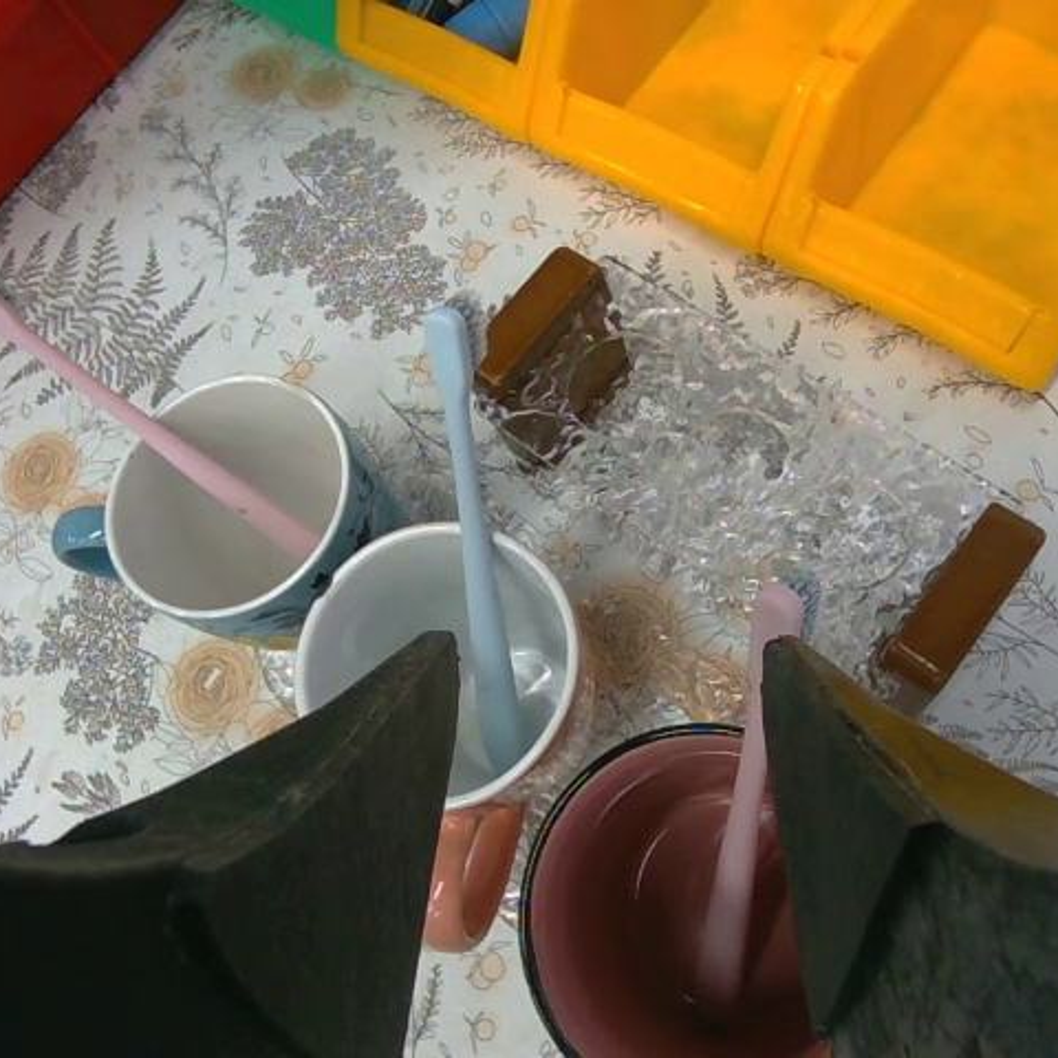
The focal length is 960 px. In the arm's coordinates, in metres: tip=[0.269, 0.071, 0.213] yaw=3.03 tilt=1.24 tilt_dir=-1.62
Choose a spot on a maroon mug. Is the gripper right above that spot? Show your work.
Maroon mug: at (627, 847)
Going straight down, the gripper lands at: (675, 742)
Offset right in the picture ≈ -0.016 m
Offset up in the picture ≈ -0.023 m
Picture right, in the arm's axes = (cos(yaw), sin(yaw)) = (cos(3.03), sin(3.03)) = (-0.994, 0.111)
Picture up, in the arm's axes = (-sin(yaw), cos(yaw)) = (-0.111, -0.994)
Move = offset right · picture right + offset up · picture up = -0.016 · (-0.994, 0.111) + (-0.023) · (-0.111, -0.994) = (0.018, 0.021) m
Goal = tip + move = (0.269, 0.071) + (0.018, 0.021) = (0.287, 0.092) m
Distance to move = √(0.018² + 0.021²) = 0.028 m
Lined up (within 0.02 m)? 0.028 ≥ 0.02, so no
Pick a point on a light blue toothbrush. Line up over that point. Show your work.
Light blue toothbrush: at (444, 325)
Going straight down, the gripper lands at: (675, 742)
Offset right in the picture ≈ -0.045 m
Offset up in the picture ≈ 0.092 m
Picture right, in the arm's axes = (cos(yaw), sin(yaw)) = (cos(3.03), sin(3.03)) = (-0.994, 0.111)
Picture up, in the arm's axes = (-sin(yaw), cos(yaw)) = (-0.111, -0.994)
Move = offset right · picture right + offset up · picture up = -0.045 · (-0.994, 0.111) + 0.092 · (-0.111, -0.994) = (0.035, -0.096) m
Goal = tip + move = (0.269, 0.071) + (0.035, -0.096) = (0.304, -0.025) m
Distance to move = √(0.035² + (-0.096)²) = 0.102 m
Lined up to begin with (within 0.02 m)? 0.102 ≥ 0.02, so no
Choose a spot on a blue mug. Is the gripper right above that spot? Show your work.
Blue mug: at (166, 541)
Going straight down, the gripper lands at: (675, 742)
Offset right in the picture ≈ -0.167 m
Offset up in the picture ≈ 0.074 m
Picture right, in the arm's axes = (cos(yaw), sin(yaw)) = (cos(3.03), sin(3.03)) = (-0.994, 0.111)
Picture up, in the arm's axes = (-sin(yaw), cos(yaw)) = (-0.111, -0.994)
Move = offset right · picture right + offset up · picture up = -0.167 · (-0.994, 0.111) + 0.074 · (-0.111, -0.994) = (0.158, -0.092) m
Goal = tip + move = (0.269, 0.071) + (0.158, -0.092) = (0.427, -0.021) m
Distance to move = √(0.158² + (-0.092)²) = 0.183 m
Lined up (within 0.02 m)? 0.183 ≥ 0.02, so no
